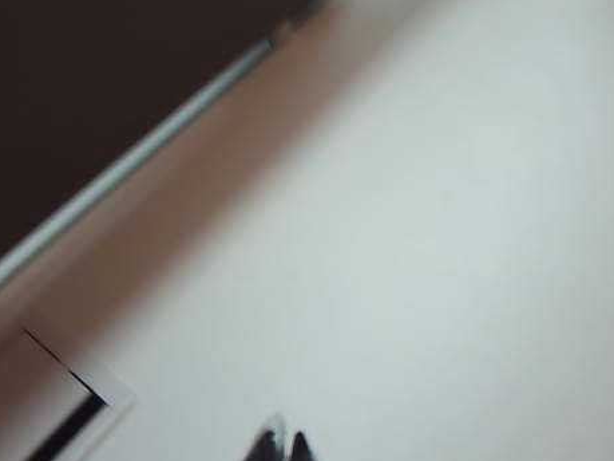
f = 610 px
Operator: Find which of pixel column 319, row 361 and pixel column 492, row 121 lies farther from the camera.
Robot: Pixel column 492, row 121
Operator: Find which of pixel column 522, row 89 and pixel column 171, row 426 lies farther from the camera.
Robot: Pixel column 522, row 89
Operator: Find which of pixel column 297, row 98 and pixel column 557, row 166 lies farther from the camera.
Robot: Pixel column 297, row 98
Operator: What's the depth to pixel column 329, row 298? I need it in millimeters. Roughly is fine. Don't use digits.
Robot: Three hundred sixty-seven millimetres
Operator: Measure pixel column 492, row 121 to pixel column 522, row 89, straight line. I need it in millimeters. Roughly is fine. Don't use digits.
Robot: Forty millimetres
Operator: In three-dimensional space, how far apart are pixel column 557, row 166 and pixel column 171, row 426? I need it in millimeters. Roughly is fine. Don't use digits.
Robot: Two hundred eighty-four millimetres
